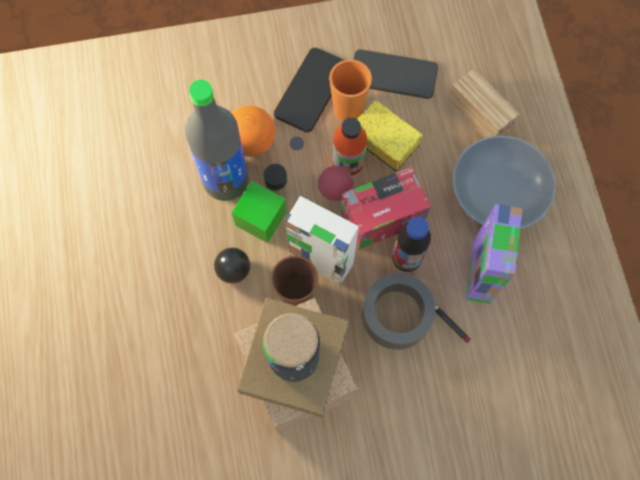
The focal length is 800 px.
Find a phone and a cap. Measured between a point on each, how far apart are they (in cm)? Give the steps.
Phone: pixel (308, 91), depth: about 135.9 cm
Cap: pixel (275, 177), depth: about 129.3 cm
Gap across the image: about 16.0 cm
Depth gap = 135.9 - 129.3 = 6.6 cm
Total distance = sqrt(gap across the image^2 + depth gap^2) = sqrt(16.0^2 + 6.6^2) = 17.3 cm
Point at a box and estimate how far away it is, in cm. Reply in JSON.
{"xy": [494, 254], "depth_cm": 110.0}
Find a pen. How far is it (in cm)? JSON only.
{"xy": [452, 324], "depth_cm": 123.3}
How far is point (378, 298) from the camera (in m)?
1.249
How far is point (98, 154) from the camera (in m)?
1.330
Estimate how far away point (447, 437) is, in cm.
119.0
